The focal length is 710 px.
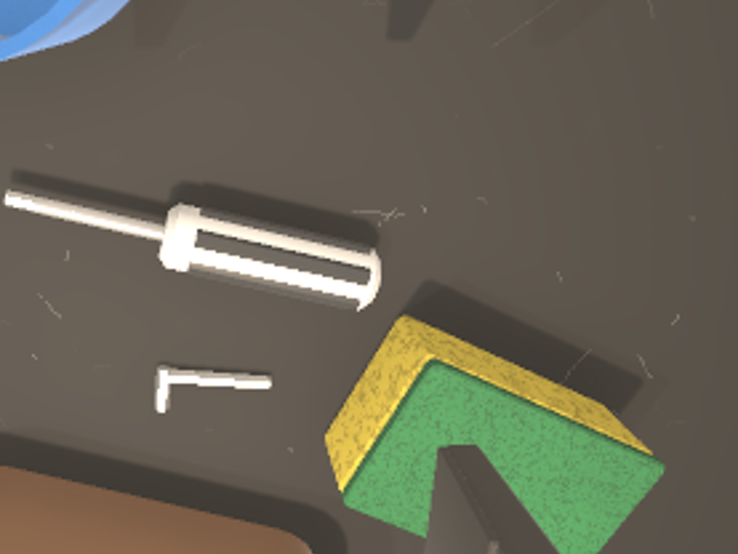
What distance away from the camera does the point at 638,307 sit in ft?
0.97

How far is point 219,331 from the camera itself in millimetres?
260

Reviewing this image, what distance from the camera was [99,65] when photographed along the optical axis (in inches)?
8.55

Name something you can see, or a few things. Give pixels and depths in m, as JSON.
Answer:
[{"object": "hex key", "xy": [201, 376], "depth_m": 0.260}, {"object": "sponge", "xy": [496, 411], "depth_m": 0.249}, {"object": "screwdriver", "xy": [243, 251], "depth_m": 0.227}]

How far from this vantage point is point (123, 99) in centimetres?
22.3

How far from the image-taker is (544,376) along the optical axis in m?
0.30

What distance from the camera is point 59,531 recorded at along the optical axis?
243mm

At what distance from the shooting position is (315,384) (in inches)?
10.92

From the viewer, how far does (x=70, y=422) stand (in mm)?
260

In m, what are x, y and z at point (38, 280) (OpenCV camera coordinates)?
(-0.118, 0.002, 0.237)
